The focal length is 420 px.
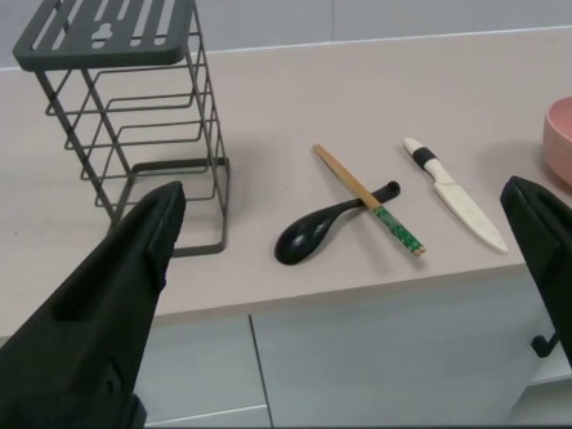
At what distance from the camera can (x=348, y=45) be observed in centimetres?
81.5

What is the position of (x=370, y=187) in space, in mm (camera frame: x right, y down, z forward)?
(97, -31, 476)

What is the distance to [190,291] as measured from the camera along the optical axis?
38.2 centimetres

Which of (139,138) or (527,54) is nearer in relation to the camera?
(139,138)

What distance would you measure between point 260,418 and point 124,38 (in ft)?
1.534

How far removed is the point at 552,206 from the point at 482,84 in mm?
648

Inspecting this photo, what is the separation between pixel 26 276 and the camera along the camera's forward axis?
1.356 ft

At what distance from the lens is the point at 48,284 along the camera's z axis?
1.326 feet

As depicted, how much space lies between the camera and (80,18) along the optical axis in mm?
329

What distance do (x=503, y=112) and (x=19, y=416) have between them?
659 mm

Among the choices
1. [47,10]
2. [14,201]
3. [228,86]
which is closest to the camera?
[47,10]

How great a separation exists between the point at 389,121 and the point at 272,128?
0.165m

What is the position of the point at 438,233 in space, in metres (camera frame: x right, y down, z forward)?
(0.154, 0.020, 0.413)

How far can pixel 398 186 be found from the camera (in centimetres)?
46.2

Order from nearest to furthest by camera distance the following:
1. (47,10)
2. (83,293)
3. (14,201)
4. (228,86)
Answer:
(83,293)
(47,10)
(14,201)
(228,86)

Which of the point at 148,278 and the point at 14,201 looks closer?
the point at 148,278

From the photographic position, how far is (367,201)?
42.4cm

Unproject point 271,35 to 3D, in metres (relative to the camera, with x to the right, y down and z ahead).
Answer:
(-0.026, -0.339, 0.806)

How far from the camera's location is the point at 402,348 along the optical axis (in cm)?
47.4

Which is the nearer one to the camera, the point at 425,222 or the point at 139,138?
the point at 425,222

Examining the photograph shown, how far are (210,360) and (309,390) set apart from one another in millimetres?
146

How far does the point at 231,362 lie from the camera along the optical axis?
1.477 feet

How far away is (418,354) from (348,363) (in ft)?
0.282
